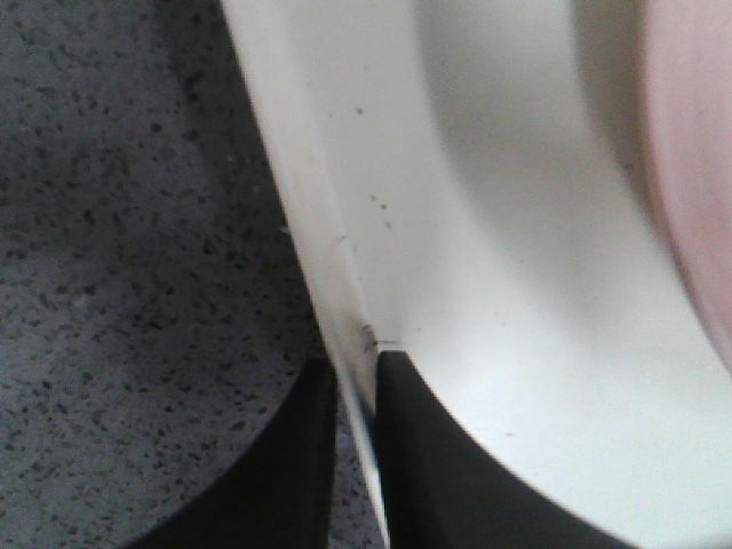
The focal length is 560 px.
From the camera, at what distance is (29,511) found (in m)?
0.147

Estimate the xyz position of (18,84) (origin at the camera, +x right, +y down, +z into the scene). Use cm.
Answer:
(-7.2, -3.6, 12.3)

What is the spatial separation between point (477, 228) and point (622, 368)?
51 millimetres

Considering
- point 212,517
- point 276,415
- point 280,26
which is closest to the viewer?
point 212,517

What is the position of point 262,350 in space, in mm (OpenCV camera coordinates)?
(-21, 24, 136)

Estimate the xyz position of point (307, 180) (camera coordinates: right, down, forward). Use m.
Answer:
(-0.010, -0.016, 0.130)

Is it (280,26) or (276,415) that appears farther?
(280,26)

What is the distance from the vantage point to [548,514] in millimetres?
66

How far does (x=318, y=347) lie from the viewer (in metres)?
0.136

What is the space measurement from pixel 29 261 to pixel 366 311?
0.079 metres

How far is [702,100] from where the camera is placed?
120 millimetres

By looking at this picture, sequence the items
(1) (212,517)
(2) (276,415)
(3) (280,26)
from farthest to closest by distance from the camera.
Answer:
1. (3) (280,26)
2. (2) (276,415)
3. (1) (212,517)

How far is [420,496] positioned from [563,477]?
0.271 ft

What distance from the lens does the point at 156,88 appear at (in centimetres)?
12.3

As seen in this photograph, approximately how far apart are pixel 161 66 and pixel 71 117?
2.3cm

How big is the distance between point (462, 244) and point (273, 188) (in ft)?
0.150

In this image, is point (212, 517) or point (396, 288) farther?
point (396, 288)

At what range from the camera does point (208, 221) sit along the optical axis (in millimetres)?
129

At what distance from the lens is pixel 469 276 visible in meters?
0.134

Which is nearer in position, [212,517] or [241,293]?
[212,517]

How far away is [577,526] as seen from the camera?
0.064m

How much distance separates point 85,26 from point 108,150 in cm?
2.6

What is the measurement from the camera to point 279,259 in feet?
0.430
